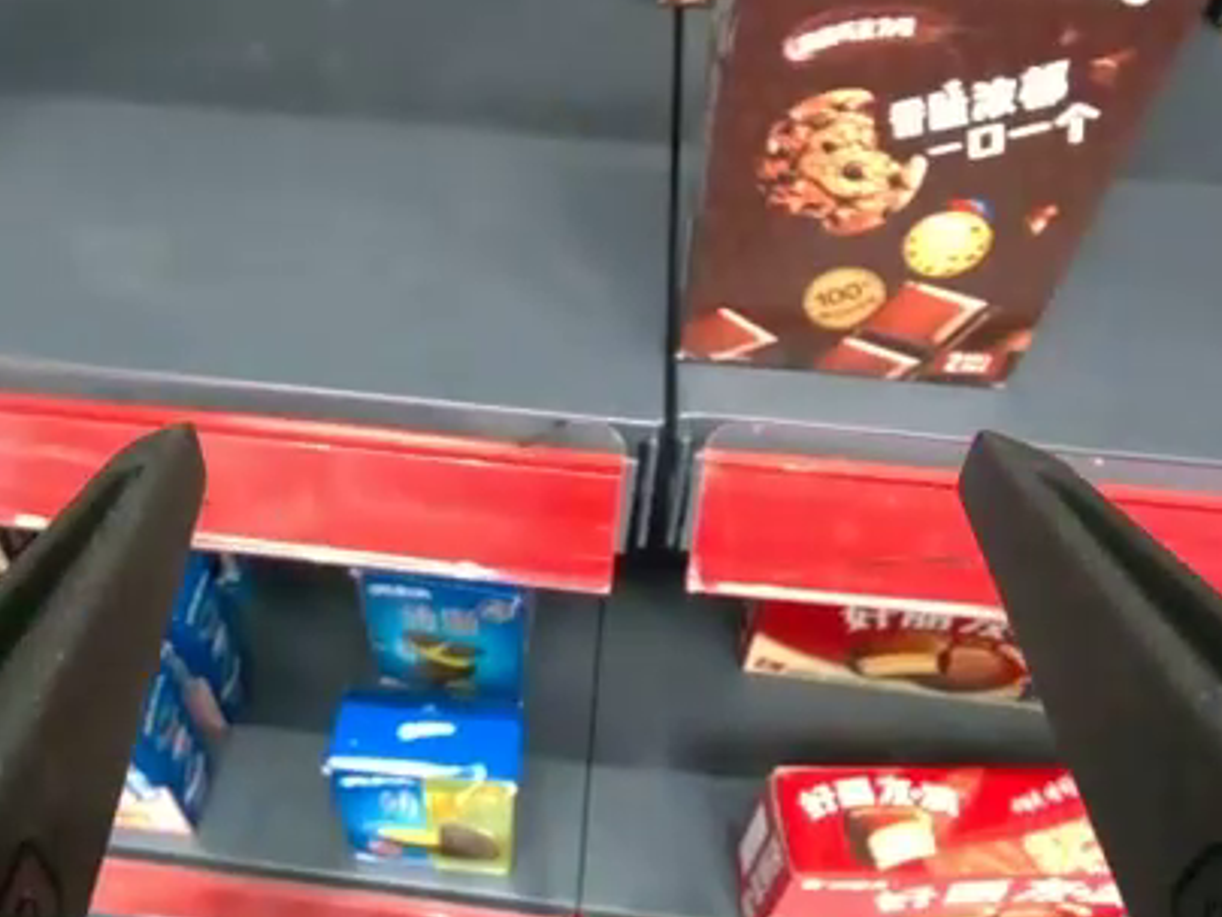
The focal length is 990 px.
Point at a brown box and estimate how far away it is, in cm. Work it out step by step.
Pixel: (936, 71)
Endpoints: (711, 127), (1115, 168)
Apparent size = sqrt((1115 - 711)^2 + (168 - 127)^2) = 406 px
Physical size: about 8.9 cm
Depth = focal length * physical size / apparent size = 990 * 8.9 / 406 = 21.7 cm
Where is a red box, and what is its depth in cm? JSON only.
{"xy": [896, 854], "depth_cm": 48.8}
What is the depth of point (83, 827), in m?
0.088
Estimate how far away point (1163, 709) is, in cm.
8.5
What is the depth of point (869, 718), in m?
0.637
